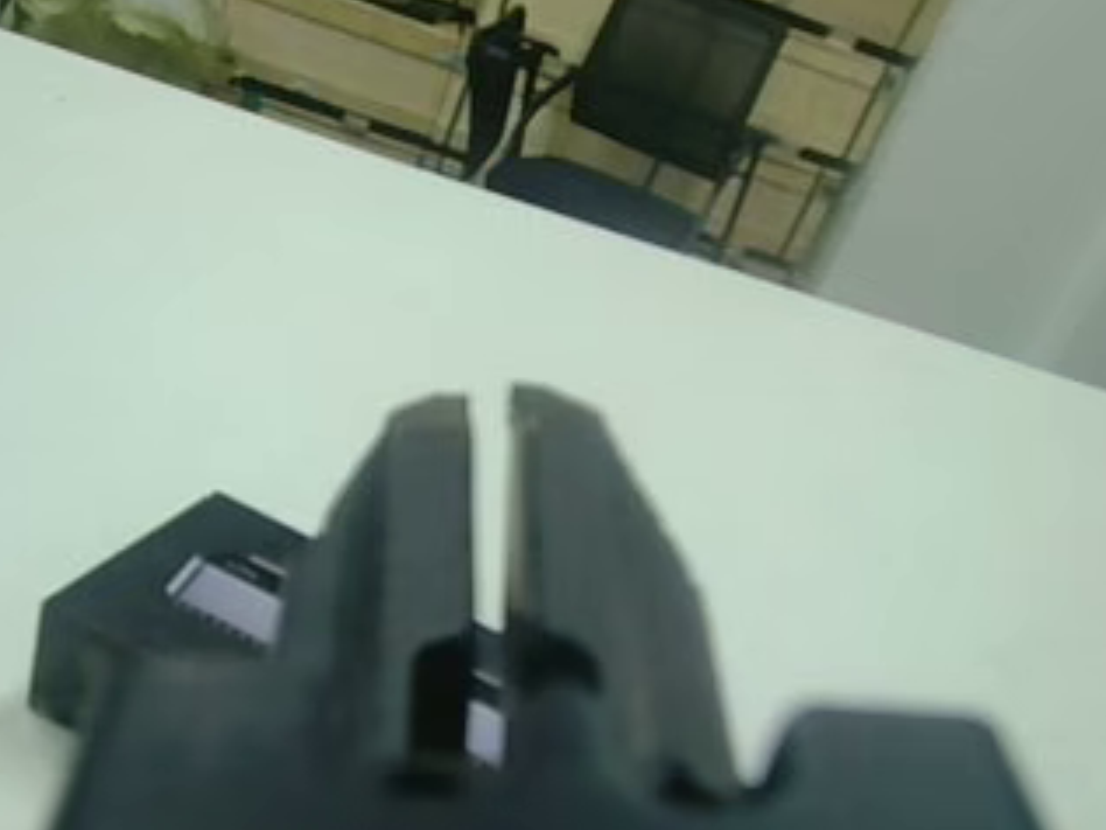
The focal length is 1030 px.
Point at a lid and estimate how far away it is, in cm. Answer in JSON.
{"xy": [180, 618], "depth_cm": 18.2}
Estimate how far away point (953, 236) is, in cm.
255.7
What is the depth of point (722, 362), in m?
0.492
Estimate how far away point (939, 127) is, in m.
2.458
